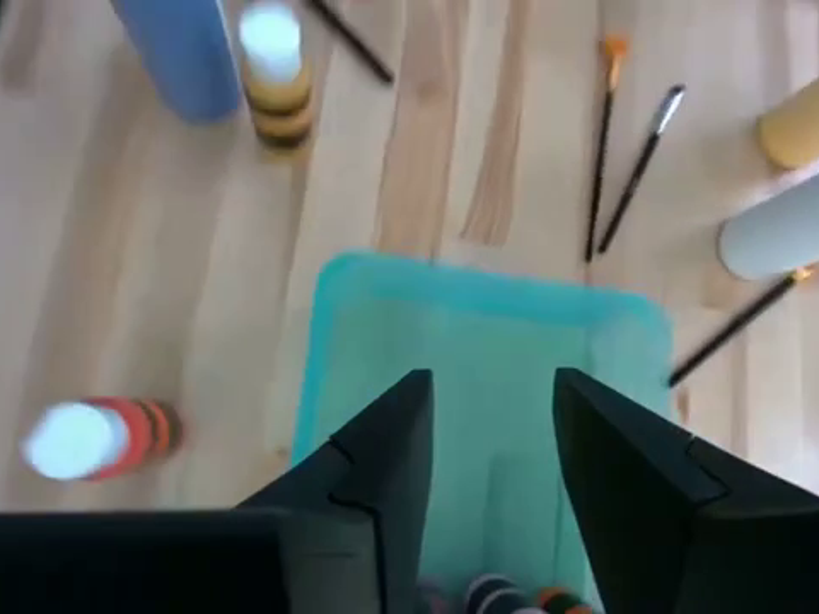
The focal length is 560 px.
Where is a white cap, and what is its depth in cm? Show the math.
Location: (74, 444)
Edges: (75, 403), (75, 478)
Size in pixels = 478 - 403 = 75 px
Actual size ≈ 2.7 cm
Distance = focal length × actual size / size in pixels = 560 × 2.7 / 75 = 20.2 cm
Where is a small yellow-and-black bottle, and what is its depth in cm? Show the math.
Location: (275, 67)
Edges: (245, 84), (309, 73)
Size in pixels = √((309 - 245)² + (84 - 73)²) = 65 px
Actual size ≈ 3.1 cm
Distance = focal length × actual size / size in pixels = 560 × 3.1 / 65 = 26.7 cm
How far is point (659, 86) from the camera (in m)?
0.412
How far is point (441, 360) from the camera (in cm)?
33.5
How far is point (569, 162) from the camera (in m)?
0.382
